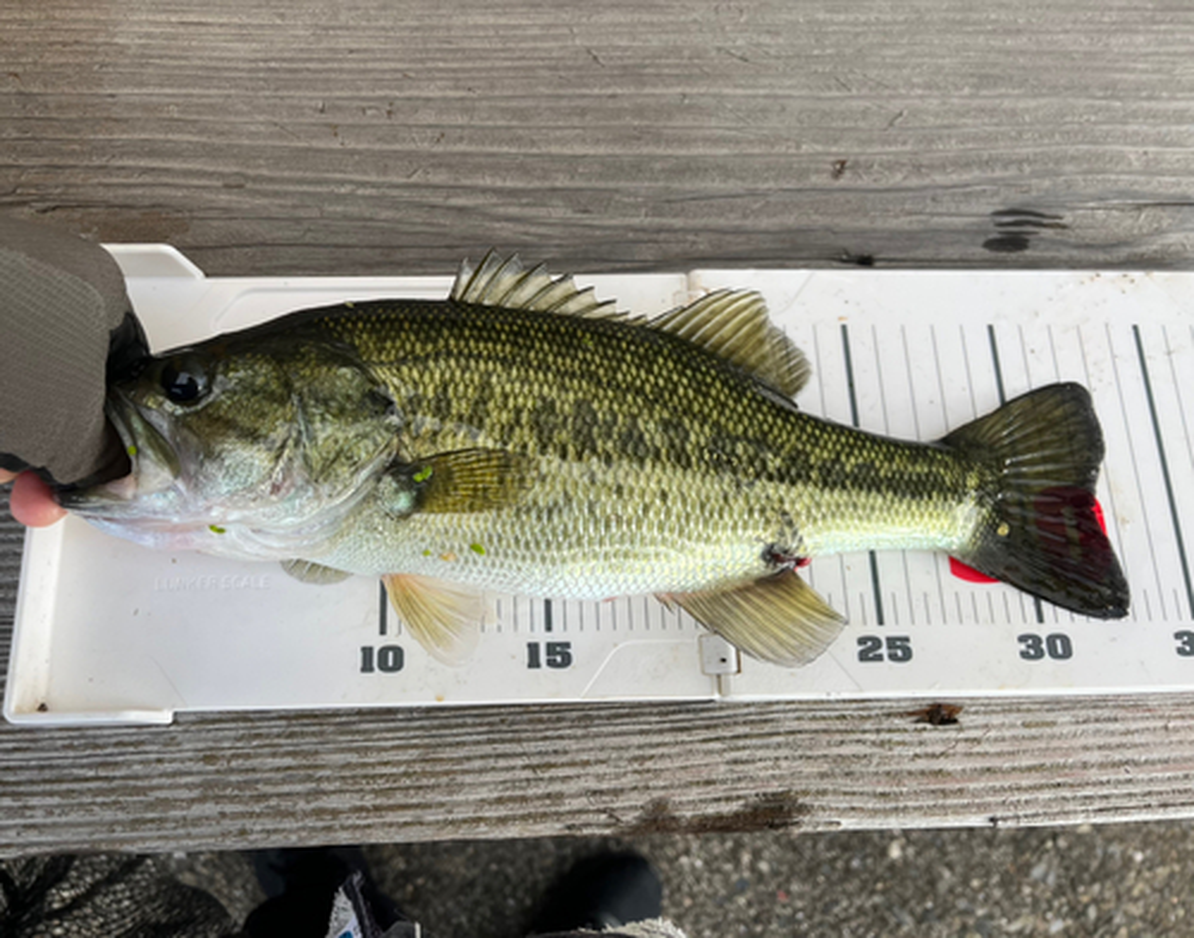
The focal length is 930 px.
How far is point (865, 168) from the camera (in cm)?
38.3
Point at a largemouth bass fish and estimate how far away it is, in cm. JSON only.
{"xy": [583, 464], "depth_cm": 28.3}
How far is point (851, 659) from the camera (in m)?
0.335
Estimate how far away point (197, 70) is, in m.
0.381
